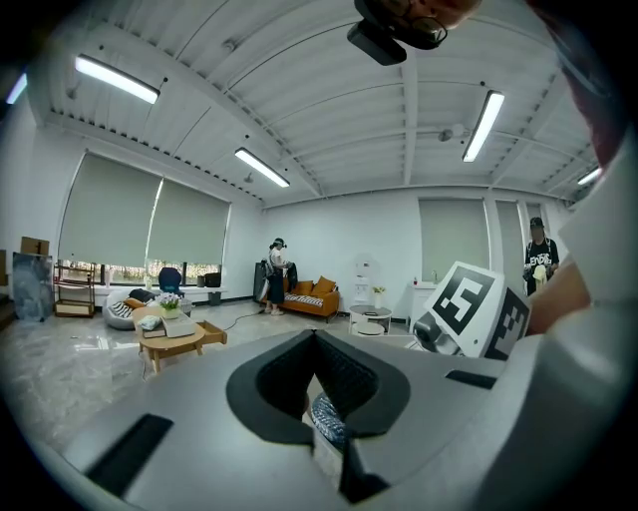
[INFO] true distance the orange sofa at (322, 310) to the spot at (181, 294): 2.46 meters
[INFO] true distance the spot at (448, 202) to the spot at (430, 164): 0.91 meters
[INFO] true distance the spot at (242, 281) to the spot at (408, 190): 4.43 meters
[INFO] true distance the spot at (271, 178) to the spot at (220, 153): 1.04 meters
[INFO] depth of the spot at (430, 164): 2.00 meters
[INFO] sensor-to-orange sofa at (322, 310) distance: 2.56 meters
